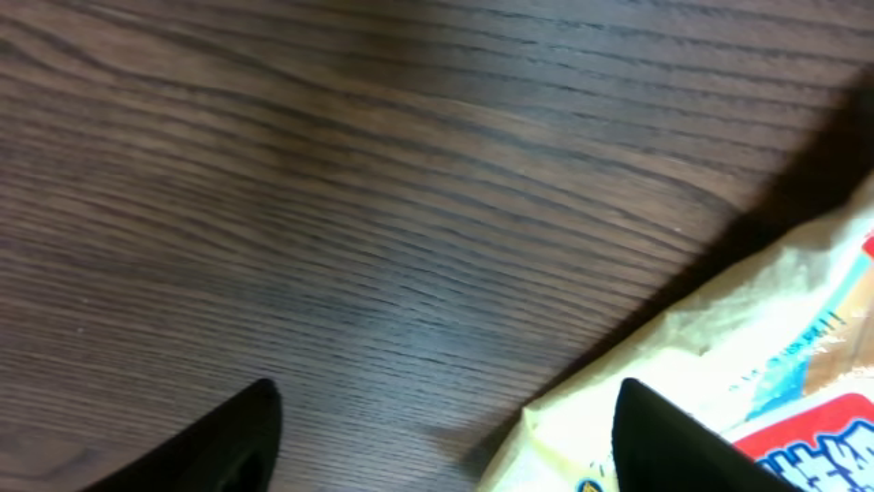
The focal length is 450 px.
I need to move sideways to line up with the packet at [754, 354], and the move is 9.6 centimetres right.
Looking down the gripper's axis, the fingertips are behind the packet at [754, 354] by 3.5 centimetres.
